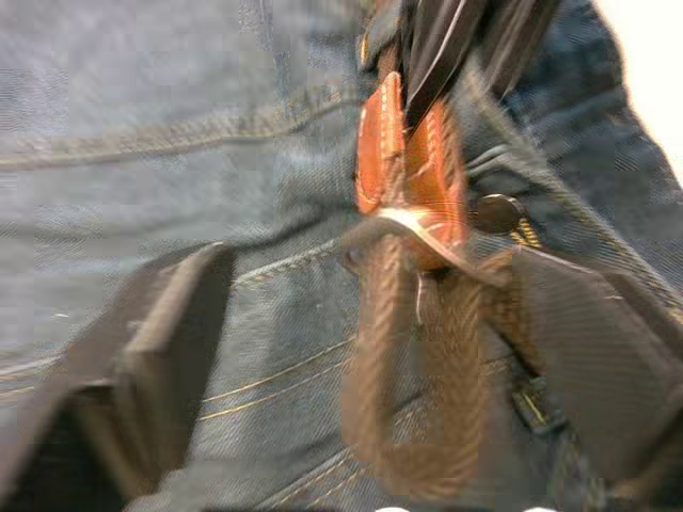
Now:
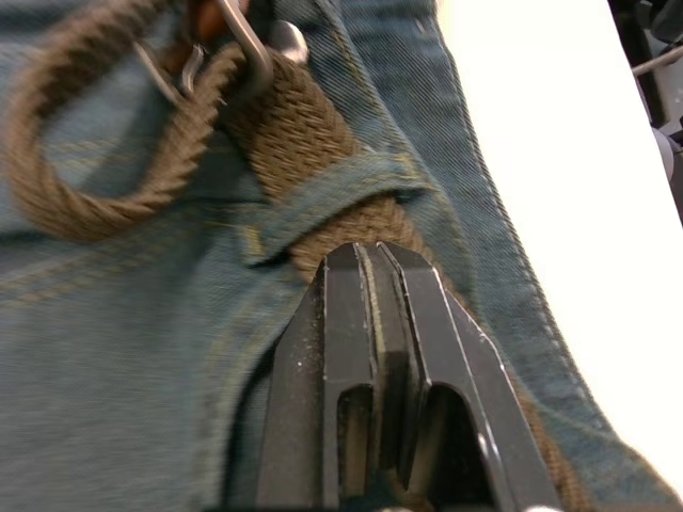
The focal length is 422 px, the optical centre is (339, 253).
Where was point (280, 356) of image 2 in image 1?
on the gripper
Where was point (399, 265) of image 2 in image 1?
moved
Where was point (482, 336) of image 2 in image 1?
on the gripper
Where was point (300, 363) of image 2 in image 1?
on the gripper
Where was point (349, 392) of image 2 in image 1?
on the gripper
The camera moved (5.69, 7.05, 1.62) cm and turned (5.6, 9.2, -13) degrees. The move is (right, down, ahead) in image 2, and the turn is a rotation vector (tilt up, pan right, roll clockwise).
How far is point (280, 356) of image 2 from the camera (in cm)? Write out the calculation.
Match in image 1: it moves with the camera, so can't triangulate
Estimated depth ≈ 6.3 cm
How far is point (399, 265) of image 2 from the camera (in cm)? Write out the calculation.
Match in image 1: it moved, so can't triangulate
Estimated depth ≈ 7.5 cm
